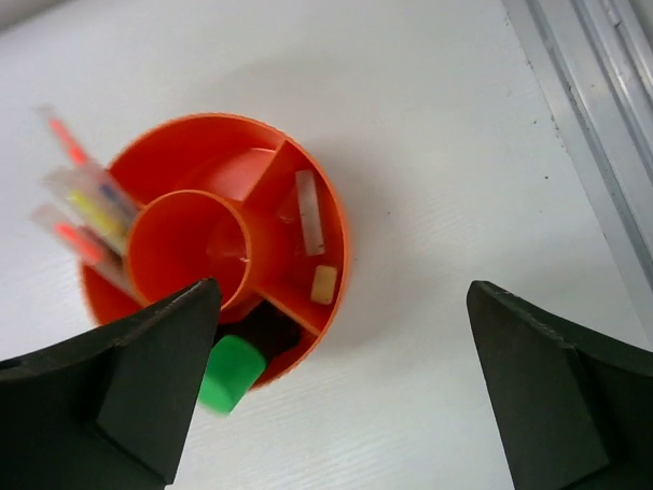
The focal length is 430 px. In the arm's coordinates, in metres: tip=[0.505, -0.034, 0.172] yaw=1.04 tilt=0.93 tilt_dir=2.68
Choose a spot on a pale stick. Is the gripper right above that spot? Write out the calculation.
Pale stick: at (309, 212)
Where the gripper would land: (366, 274)
Gap right in the image ≈ -0.031 m
Gap up in the image ≈ 0.040 m
Image right, in the arm's axes = (cos(yaw), sin(yaw)) = (cos(1.04), sin(1.04)) = (0.506, 0.862)
Image up, in the arm's axes = (-sin(yaw), cos(yaw)) = (-0.862, 0.506)
Move = gap right × image right + gap up × image up = -0.031 × (0.506, 0.862) + 0.040 × (-0.862, 0.506) = (-0.050, -0.006) m
New position = tip + move = (0.505, -0.034) + (-0.050, -0.006) = (0.455, -0.040) m
Length of the move = √((-0.050)² + (-0.006)²) = 0.050 m
Lined up (within 0.02 m)? 0.050 ≥ 0.02, so no
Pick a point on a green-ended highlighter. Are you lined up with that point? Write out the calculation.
Green-ended highlighter: at (232, 372)
Where the gripper would land: (366, 274)
Gap right in the image ≈ -0.056 m
Gap up in the image ≈ -0.041 m
Image right, in the arm's axes = (cos(yaw), sin(yaw)) = (cos(1.04), sin(1.04)) = (0.506, 0.862)
Image up, in the arm's axes = (-sin(yaw), cos(yaw)) = (-0.862, 0.506)
Move = gap right × image right + gap up × image up = -0.056 × (0.506, 0.862) + (-0.041) × (-0.862, 0.506) = (0.007, -0.069) m
New position = tip + move = (0.505, -0.034) + (0.007, -0.069) = (0.512, -0.103) m
Length of the move = √(0.007² + (-0.069)²) = 0.069 m
Lined up (within 0.02 m)? 0.069 ≥ 0.02, so no
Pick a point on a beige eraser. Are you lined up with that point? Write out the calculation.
Beige eraser: at (323, 283)
Where the gripper would land: (366, 274)
Gap right in the image ≈ -0.020 m
Gap up in the image ≈ -0.003 m
Image right, in the arm's axes = (cos(yaw), sin(yaw)) = (cos(1.04), sin(1.04)) = (0.506, 0.862)
Image up, in the arm's axes = (-sin(yaw), cos(yaw)) = (-0.862, 0.506)
Move = gap right × image right + gap up × image up = -0.020 × (0.506, 0.862) + (-0.003) × (-0.862, 0.506) = (-0.008, -0.019) m
New position = tip + move = (0.505, -0.034) + (-0.008, -0.019) = (0.497, -0.053) m
Length of the move = √((-0.008)² + (-0.019)²) = 0.021 m
Lined up (within 0.02 m)? 0.021 ≥ 0.02, so no
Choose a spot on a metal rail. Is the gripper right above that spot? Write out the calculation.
Metal rail: at (603, 135)
Where the gripper would land: (366, 274)
Gap right in the image ≈ 0.173 m
Gap up in the image ≈ 0.100 m
Image right, in the arm's axes = (cos(yaw), sin(yaw)) = (cos(1.04), sin(1.04)) = (0.506, 0.862)
Image up, in the arm's axes = (-sin(yaw), cos(yaw)) = (-0.862, 0.506)
Move = gap right × image right + gap up × image up = 0.173 × (0.506, 0.862) + 0.100 × (-0.862, 0.506) = (0.001, 0.200) m
New position = tip + move = (0.505, -0.034) + (0.001, 0.200) = (0.506, 0.166) m
Length of the move = √(0.001² + 0.200²) = 0.200 m
Lined up (within 0.02 m)? 0.200 ≥ 0.02, so no
